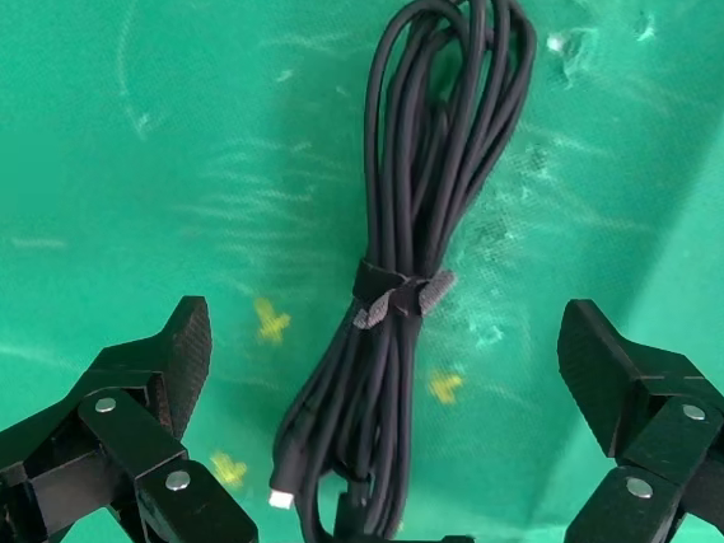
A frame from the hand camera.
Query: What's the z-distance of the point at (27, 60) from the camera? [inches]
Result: The range from the camera to the point at (27, 60) is 7.1 inches.
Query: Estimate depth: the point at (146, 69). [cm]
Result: The distance between the lens and the point at (146, 69) is 17.9 centimetres.
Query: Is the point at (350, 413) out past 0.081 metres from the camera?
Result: Yep
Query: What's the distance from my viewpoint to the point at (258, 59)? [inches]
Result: Seen from the camera, the point at (258, 59) lies at a depth of 7.0 inches.
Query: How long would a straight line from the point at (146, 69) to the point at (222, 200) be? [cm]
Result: A straight line from the point at (146, 69) to the point at (222, 200) would be 4.8 centimetres long.
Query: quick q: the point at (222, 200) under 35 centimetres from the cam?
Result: Yep
